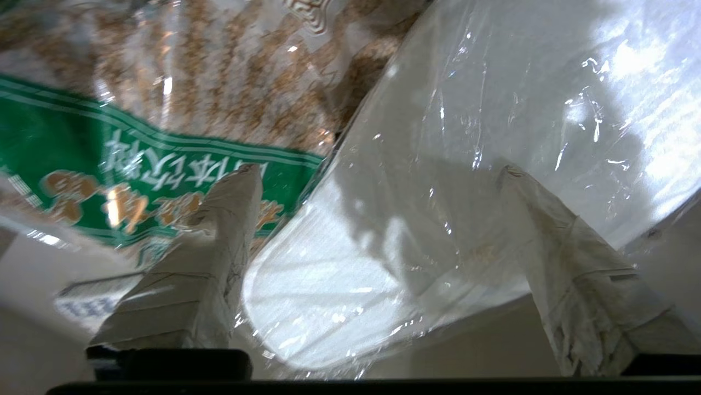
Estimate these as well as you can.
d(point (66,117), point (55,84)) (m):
0.015
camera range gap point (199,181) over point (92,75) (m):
0.034
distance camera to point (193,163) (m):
0.183
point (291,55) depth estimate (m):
0.169
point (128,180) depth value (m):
0.177
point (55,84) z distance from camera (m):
0.155
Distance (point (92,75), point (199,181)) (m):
0.066
